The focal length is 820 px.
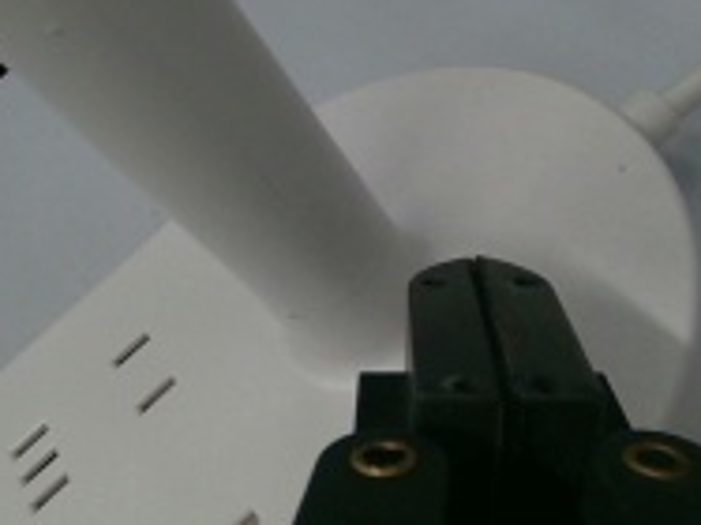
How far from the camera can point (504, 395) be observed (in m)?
0.072

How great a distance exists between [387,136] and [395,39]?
74mm

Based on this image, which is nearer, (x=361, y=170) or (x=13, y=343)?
(x=361, y=170)

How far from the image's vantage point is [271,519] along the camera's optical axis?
0.391 feet

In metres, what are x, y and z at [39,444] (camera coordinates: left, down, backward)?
(0.056, 0.033, -0.149)

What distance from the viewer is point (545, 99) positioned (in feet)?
0.463

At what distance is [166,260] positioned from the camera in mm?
160

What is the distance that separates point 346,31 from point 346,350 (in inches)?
5.12

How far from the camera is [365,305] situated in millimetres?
116

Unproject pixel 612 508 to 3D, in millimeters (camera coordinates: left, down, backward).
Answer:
(-20, 19, -62)

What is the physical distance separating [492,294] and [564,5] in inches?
5.06

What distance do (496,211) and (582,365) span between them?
0.058 metres

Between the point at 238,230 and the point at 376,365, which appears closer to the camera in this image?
the point at 238,230

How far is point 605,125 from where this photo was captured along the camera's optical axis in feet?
0.434

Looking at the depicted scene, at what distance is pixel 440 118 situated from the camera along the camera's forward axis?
0.149 m

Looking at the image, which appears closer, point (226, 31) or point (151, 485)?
point (226, 31)

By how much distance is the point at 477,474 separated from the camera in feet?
0.239

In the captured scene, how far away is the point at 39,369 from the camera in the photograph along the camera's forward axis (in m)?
0.160

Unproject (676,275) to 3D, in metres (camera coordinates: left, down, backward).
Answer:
(-0.046, 0.002, -0.112)

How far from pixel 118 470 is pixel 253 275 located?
0.049m

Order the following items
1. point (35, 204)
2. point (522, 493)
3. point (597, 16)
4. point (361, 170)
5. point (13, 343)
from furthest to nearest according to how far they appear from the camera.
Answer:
point (35, 204)
point (13, 343)
point (597, 16)
point (361, 170)
point (522, 493)

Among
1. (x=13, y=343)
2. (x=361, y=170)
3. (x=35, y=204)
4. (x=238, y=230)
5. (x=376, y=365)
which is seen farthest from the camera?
(x=35, y=204)
